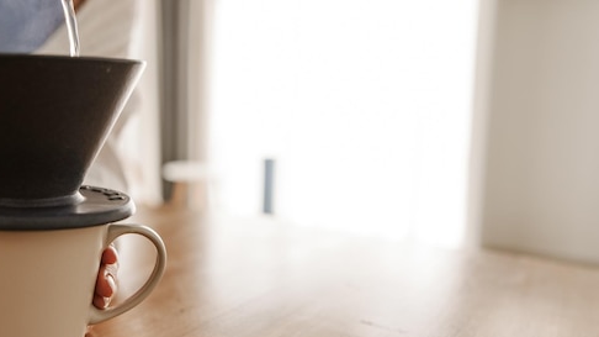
What's the straight distance from point (4,110) over to the mug handle at pixel (152,277)?
1. 27 mm
2. 12 mm
3. 58 mm
4. 127 mm
4
How far apart, point to point, are the white ceramic mug at pixel (25,304) and the coffee dripper on mug at pixel (21,209)?
1. 46 mm
2. 87 mm
1
need distance the black pour over dripper at pixel (19,117) to point (99,311)
1. 118 mm
2. 75 mm
1
How far from point (0,166) is point (8,280)?
1. 55 mm
2. 33 mm
3. 92 mm
4. 20 mm
1
distance camera the white ceramic mug at pixel (25,304)
1. 491 mm
2. 959 mm
1
